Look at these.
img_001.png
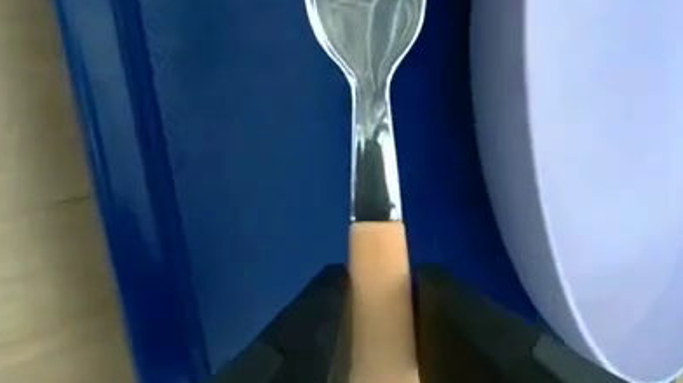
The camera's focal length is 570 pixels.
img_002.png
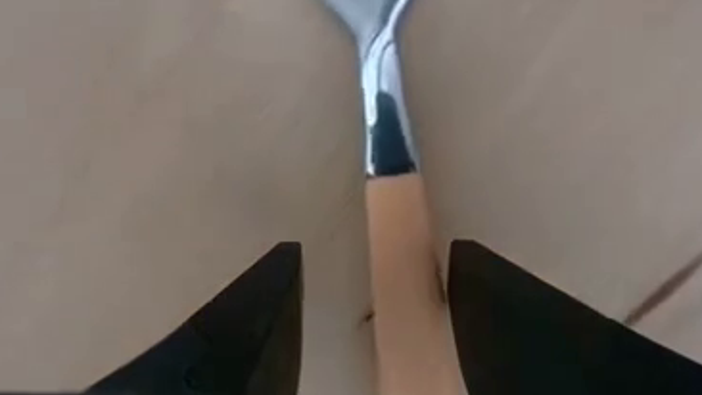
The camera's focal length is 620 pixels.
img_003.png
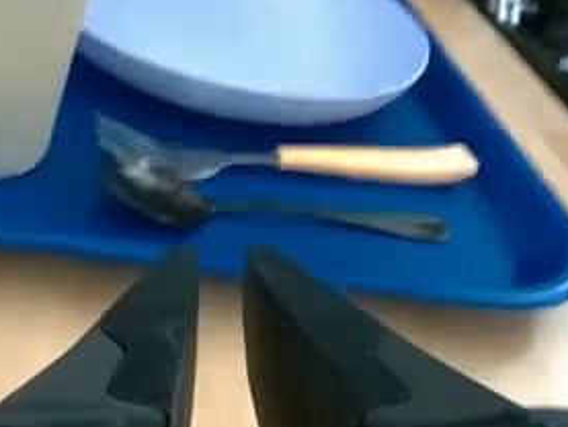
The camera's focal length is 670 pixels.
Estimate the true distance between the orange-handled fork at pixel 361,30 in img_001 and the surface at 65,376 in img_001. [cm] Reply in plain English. 8.6 cm or so.
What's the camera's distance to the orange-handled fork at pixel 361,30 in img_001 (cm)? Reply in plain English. I'd say 10.5 cm.
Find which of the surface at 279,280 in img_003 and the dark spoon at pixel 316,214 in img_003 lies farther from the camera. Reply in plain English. The dark spoon at pixel 316,214 in img_003, it's more distant.
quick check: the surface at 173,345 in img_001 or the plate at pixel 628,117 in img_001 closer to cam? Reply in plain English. The surface at 173,345 in img_001 is closer to the camera.
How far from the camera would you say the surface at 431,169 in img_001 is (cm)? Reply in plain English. 17.1 cm from the camera.
